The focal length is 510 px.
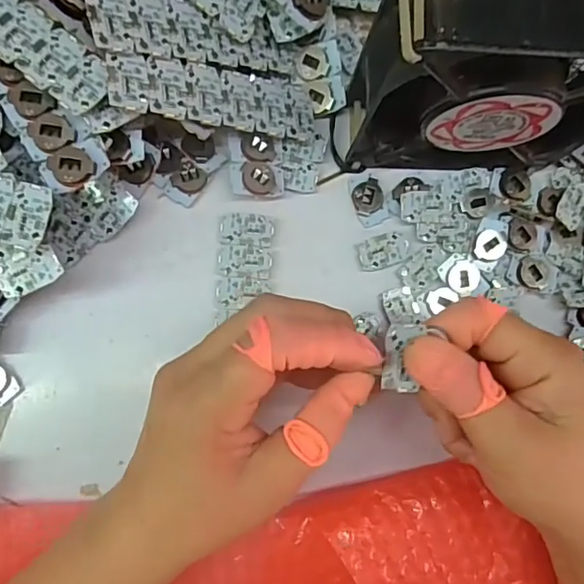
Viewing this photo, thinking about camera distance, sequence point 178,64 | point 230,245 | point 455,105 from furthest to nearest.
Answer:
1. point 230,245
2. point 178,64
3. point 455,105

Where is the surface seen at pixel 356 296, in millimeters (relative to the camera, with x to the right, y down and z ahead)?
(38, 4, 298)

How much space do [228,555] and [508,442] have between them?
149 mm

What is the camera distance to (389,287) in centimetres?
30.0

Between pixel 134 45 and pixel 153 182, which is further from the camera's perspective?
pixel 153 182

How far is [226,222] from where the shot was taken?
0.971 ft

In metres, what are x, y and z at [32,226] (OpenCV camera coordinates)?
(-0.115, -0.028, 0.238)

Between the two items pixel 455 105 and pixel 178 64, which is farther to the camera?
pixel 178 64

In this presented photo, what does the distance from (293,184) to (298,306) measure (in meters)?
0.11

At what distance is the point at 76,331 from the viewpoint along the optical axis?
0.940 ft

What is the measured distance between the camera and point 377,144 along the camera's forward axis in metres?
0.29

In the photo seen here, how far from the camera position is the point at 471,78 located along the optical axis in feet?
0.74

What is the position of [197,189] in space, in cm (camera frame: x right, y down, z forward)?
(-5.2, -5.5, 29.8)

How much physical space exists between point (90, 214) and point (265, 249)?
95 millimetres

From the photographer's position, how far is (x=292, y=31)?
29.2cm

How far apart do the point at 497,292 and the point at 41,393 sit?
0.26 metres

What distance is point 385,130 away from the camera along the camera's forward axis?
0.28 m

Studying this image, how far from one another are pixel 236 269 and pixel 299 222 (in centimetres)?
4.6

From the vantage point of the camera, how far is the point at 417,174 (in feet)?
1.01

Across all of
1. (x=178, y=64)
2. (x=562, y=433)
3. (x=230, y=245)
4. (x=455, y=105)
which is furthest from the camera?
(x=230, y=245)

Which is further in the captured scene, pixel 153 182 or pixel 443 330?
pixel 153 182

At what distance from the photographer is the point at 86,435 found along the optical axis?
0.922ft

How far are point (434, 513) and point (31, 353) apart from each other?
23.2 cm
